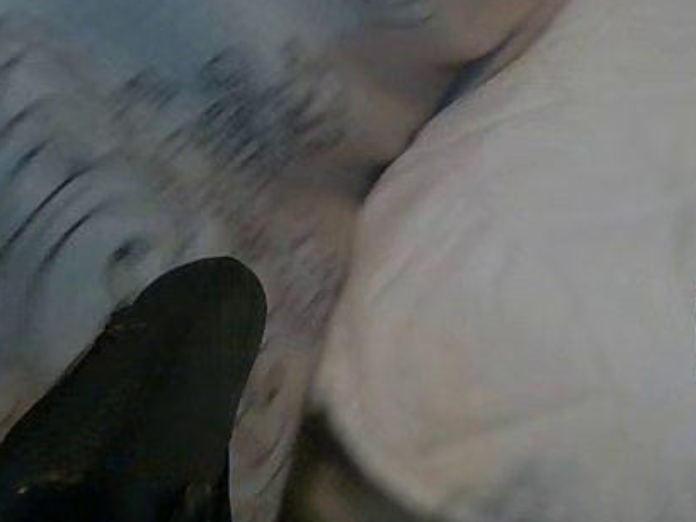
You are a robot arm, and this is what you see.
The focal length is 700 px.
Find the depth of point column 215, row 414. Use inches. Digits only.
3.4
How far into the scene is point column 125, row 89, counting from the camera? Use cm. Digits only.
25.4
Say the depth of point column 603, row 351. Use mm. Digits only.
315
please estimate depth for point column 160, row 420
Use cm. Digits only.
7.2
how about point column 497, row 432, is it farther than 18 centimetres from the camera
yes
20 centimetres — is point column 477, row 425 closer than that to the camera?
no
